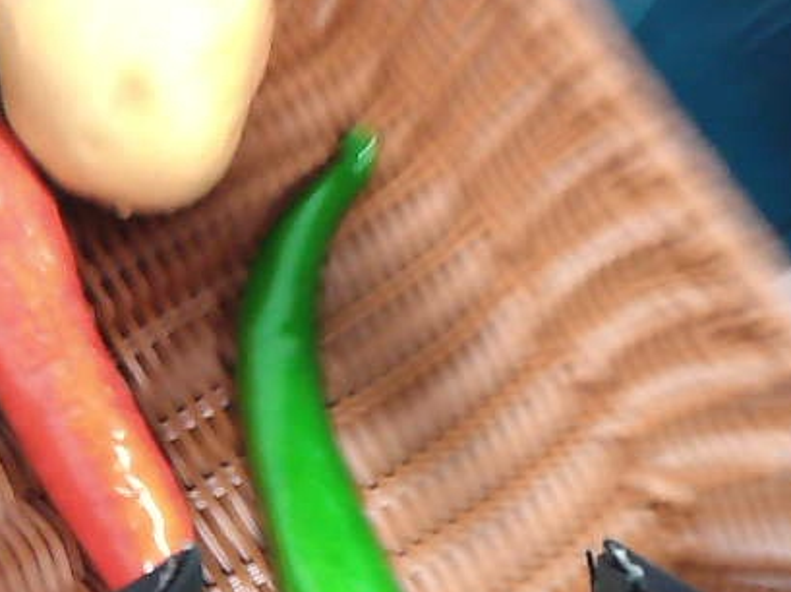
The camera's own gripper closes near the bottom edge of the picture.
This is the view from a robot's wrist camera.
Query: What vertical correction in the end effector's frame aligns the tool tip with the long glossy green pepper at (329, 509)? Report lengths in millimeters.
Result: Move 24 millimeters down.
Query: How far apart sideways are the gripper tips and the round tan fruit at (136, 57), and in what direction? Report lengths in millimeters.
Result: Looks like 57 millimeters to the left.
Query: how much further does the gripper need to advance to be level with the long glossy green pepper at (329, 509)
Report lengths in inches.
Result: Approx. 2.6 inches.
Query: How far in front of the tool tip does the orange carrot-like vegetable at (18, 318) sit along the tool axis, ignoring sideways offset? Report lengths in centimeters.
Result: Still 7.5 centimeters.
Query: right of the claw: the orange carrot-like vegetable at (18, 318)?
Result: no
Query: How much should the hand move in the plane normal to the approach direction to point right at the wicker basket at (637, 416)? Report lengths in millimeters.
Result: It's 66 millimeters to the right and 20 millimeters down.
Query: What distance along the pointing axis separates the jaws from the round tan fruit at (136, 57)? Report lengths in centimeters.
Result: Approx. 8.9 centimeters.
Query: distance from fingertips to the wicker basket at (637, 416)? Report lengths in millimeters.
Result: Close to 134 millimeters.
